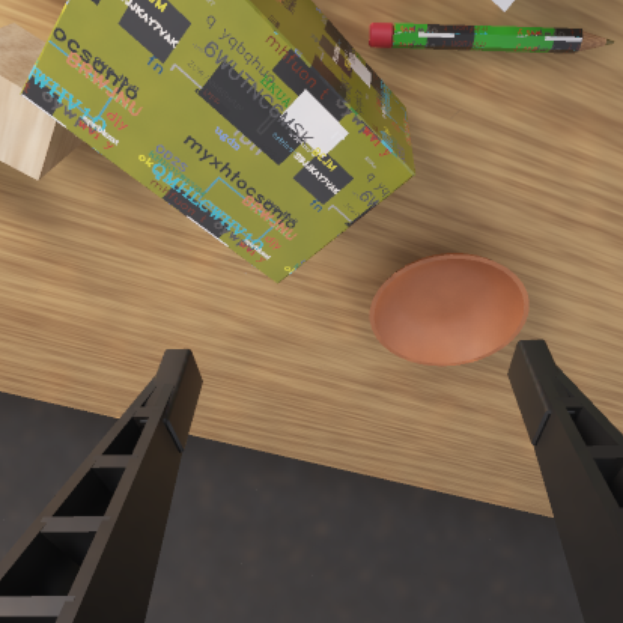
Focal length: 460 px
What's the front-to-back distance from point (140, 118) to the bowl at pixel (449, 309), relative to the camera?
14.2 cm.
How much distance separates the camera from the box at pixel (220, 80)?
15.3 cm.
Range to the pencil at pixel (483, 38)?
18.8 cm.
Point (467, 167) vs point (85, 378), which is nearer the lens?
Point (467, 167).
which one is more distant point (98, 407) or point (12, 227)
Point (98, 407).
